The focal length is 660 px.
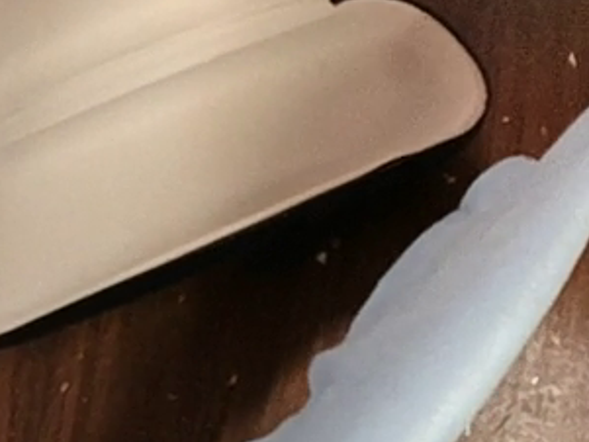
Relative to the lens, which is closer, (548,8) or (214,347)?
(214,347)

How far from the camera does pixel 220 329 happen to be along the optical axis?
17.3 cm

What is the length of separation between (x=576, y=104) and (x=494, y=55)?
0.03 meters

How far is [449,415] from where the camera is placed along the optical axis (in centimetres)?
9.1

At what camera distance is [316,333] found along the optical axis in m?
0.17

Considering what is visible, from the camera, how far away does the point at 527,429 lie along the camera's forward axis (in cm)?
16.9

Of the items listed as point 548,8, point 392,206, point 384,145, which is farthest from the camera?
point 548,8

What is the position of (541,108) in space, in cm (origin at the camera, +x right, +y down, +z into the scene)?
(7.7, -3.6, 19.6)

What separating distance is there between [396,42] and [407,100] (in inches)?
0.88

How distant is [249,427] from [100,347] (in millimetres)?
46

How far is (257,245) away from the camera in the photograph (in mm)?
179

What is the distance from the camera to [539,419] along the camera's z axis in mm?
170

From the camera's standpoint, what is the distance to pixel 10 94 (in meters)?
0.17

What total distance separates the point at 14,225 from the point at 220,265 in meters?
0.06

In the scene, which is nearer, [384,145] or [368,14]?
[384,145]

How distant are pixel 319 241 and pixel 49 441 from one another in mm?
92

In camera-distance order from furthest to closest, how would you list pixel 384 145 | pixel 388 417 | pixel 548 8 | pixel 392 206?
pixel 548 8
pixel 392 206
pixel 384 145
pixel 388 417

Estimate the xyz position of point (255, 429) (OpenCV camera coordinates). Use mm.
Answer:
(-10, 54, 165)

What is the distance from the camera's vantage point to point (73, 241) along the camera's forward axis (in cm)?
15.1

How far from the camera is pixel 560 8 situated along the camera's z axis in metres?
0.21

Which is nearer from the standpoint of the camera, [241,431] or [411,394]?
[411,394]

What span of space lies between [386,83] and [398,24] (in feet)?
0.07

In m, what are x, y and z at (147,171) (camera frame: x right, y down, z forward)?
(-0.036, -0.013, 0.160)
